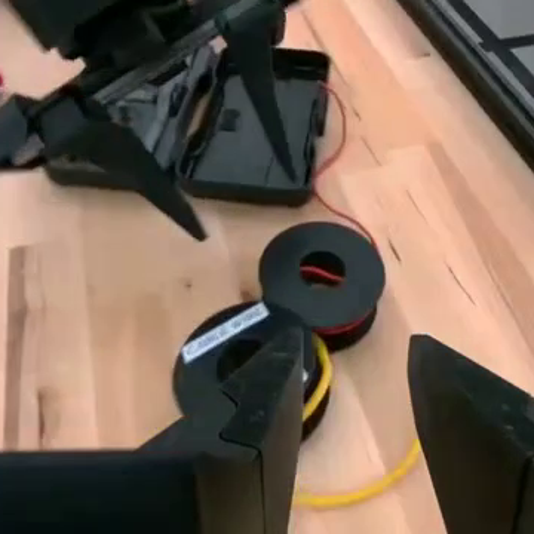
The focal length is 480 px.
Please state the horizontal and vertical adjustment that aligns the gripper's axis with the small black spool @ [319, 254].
Left 0.8 centimetres, then down 2.9 centimetres.

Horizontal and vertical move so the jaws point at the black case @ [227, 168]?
Left 7.1 centimetres, then up 0.4 centimetres.

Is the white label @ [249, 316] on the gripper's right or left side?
Left.

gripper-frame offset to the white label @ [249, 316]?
Left 4.2 centimetres, then down 4.7 centimetres, then forward 11.5 centimetres.

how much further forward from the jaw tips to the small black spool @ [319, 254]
About 15.5 centimetres.

